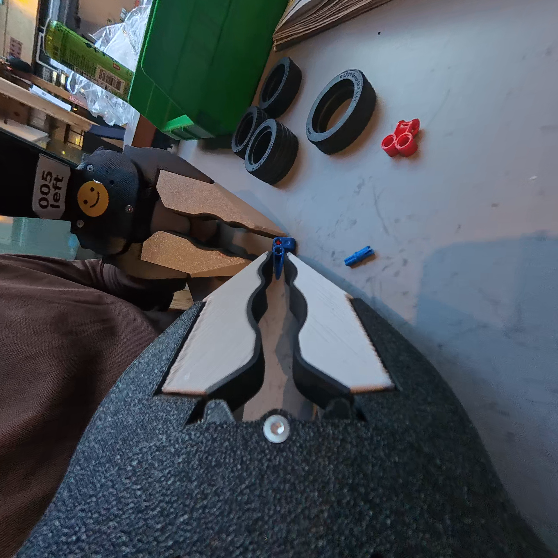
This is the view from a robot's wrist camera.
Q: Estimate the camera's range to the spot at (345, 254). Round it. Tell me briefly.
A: The spot at (345, 254) sits 13 centimeters from the camera.
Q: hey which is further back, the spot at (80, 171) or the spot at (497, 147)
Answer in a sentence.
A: As for the spot at (80, 171) and the spot at (497, 147), the farther away is the spot at (80, 171).
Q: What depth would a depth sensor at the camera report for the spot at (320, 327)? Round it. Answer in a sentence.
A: Relative to the camera, the spot at (320, 327) sits at a depth of 8 centimeters.
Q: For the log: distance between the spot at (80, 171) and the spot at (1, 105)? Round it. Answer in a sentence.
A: The distance of the spot at (80, 171) from the spot at (1, 105) is about 741 centimeters.
